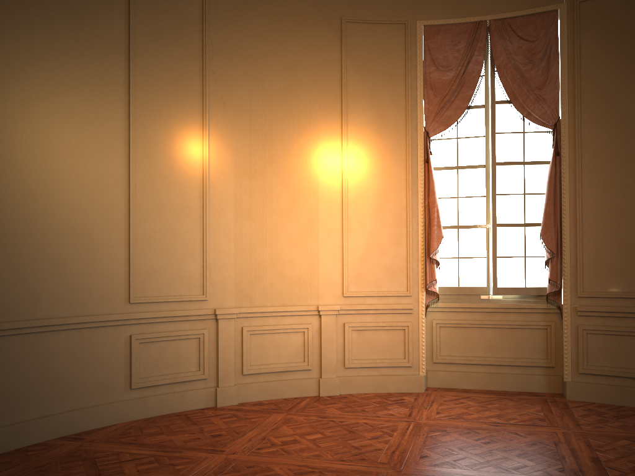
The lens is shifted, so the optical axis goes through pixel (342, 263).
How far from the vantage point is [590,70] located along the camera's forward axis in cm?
513

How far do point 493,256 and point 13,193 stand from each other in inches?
165

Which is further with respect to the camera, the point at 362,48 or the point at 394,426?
the point at 362,48

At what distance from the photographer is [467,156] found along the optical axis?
225 inches

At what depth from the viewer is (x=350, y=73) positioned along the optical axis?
5.55m

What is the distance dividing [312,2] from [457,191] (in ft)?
7.85

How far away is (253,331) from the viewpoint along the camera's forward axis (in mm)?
5205

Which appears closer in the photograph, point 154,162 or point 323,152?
point 154,162

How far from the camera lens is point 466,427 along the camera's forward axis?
4286mm

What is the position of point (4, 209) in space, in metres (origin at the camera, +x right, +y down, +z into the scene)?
(-2.34, -0.37, 3.80)

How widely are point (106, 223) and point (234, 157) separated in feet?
4.36

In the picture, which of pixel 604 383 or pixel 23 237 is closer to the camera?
pixel 23 237

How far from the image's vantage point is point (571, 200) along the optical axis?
5.19 metres

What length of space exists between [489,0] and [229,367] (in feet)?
14.4

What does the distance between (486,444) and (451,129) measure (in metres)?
3.29

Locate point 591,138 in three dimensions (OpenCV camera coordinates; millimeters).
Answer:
(2310, -1162, 5114)

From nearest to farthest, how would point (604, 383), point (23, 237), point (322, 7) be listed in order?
point (23, 237)
point (604, 383)
point (322, 7)

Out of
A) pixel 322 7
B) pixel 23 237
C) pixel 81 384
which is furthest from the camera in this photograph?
pixel 322 7

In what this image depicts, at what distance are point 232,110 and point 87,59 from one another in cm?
130

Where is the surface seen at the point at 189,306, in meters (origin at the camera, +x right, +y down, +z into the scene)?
(-1.37, 0.39, 4.91)

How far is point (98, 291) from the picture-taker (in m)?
4.37

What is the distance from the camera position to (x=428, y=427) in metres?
4.28

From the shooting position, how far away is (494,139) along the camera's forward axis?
18.2ft
